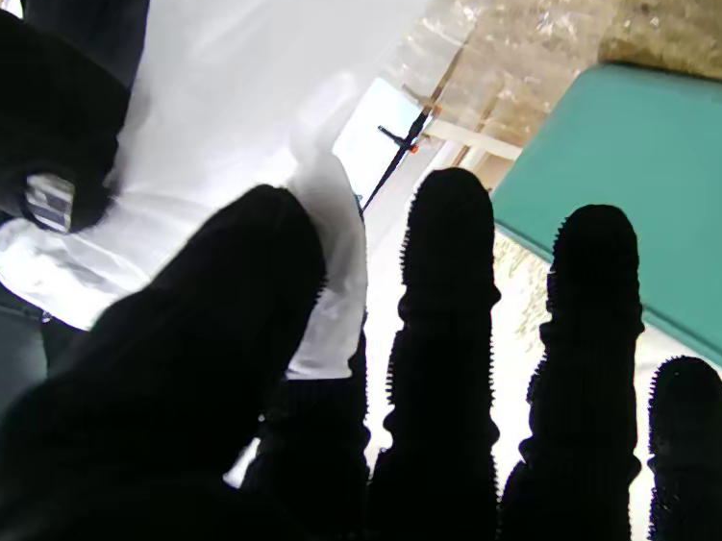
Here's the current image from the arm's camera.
Looking at the point at x=553, y=161 and the point at x=467, y=47, the one further back is the point at x=467, y=47.
Looking at the point at x=561, y=4 and the teal container at x=705, y=220, the one further back is the point at x=561, y=4.
Looking at the point at x=529, y=75 and the point at x=679, y=155, the one further back is the point at x=529, y=75.
Looking at the point at x=596, y=77 and the point at x=697, y=223, the one further back is the point at x=596, y=77.
The vector from the teal container at x=705, y=220 to the point at x=679, y=155 has a length of 5 centimeters.
